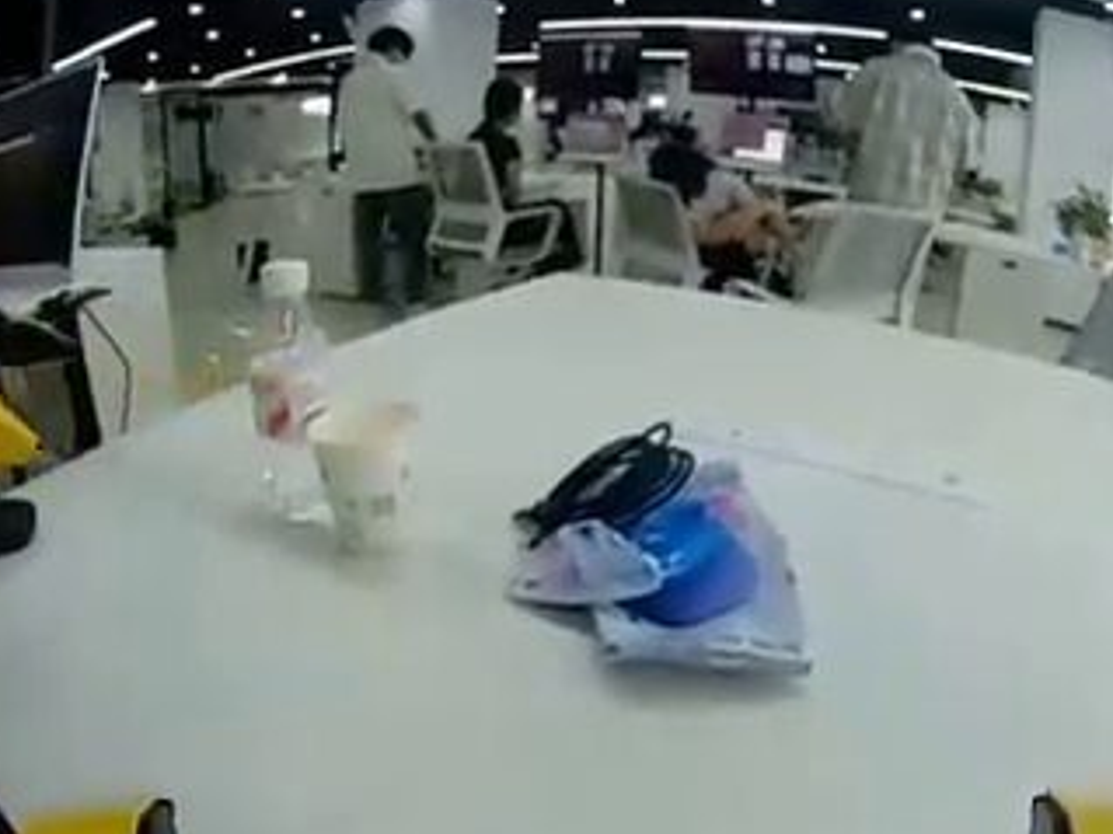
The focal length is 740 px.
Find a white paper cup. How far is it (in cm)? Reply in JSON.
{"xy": [357, 444], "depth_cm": 41.2}
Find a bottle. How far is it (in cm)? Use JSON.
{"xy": [287, 368], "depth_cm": 43.9}
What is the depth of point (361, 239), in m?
3.70
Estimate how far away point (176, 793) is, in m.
0.27
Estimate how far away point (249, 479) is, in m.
0.54
